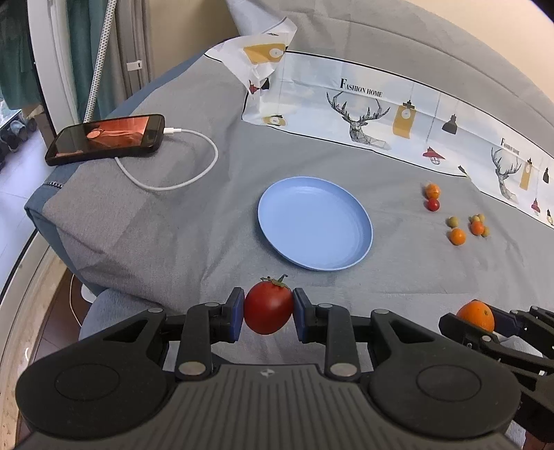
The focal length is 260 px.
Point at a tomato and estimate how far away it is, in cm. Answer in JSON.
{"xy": [268, 303], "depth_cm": 13.2}
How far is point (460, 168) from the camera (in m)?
0.645
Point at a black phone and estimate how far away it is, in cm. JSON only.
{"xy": [137, 135], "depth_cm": 26.3}
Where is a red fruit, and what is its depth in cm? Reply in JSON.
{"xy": [433, 205], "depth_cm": 49.9}
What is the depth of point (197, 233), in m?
0.355
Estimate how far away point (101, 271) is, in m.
0.209
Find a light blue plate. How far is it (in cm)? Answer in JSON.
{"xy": [312, 221], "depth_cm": 43.5}
